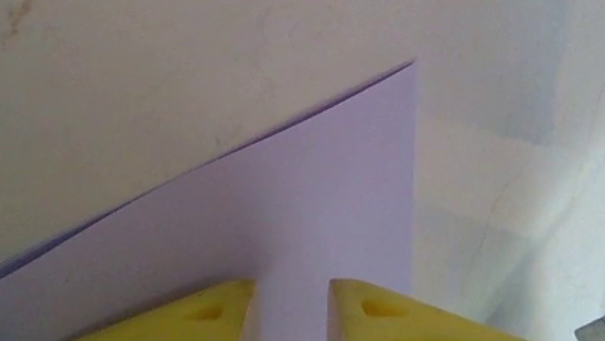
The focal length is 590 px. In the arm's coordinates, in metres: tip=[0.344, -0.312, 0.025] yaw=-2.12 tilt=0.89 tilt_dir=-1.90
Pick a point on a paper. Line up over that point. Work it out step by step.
Paper: at (307, 206)
Going straight down, the gripper lands at: (251, 289)
Error right in the picture ≈ 0.015 m
Error up in the picture ≈ 0.010 m
Picture right, in the arm's axes = (cos(yaw), sin(yaw)) = (cos(-2.12), sin(-2.12)) = (-0.522, -0.853)
Picture up, in the arm's axes = (-sin(yaw), cos(yaw)) = (0.853, -0.522)
Move = error right * picture right + error up * picture up = 0.015 * (-0.522, -0.853) + 0.010 * (0.853, -0.522) = (0.001, -0.018) m
Target = tip + move = (0.344, -0.312) + (0.001, -0.018) = (0.345, -0.330) m
Length of the move = sqrt(0.001^2 + (-0.018)^2) = 0.018 m
Already lined up (within 0.02 m)? 0.018 < 0.02, so yes
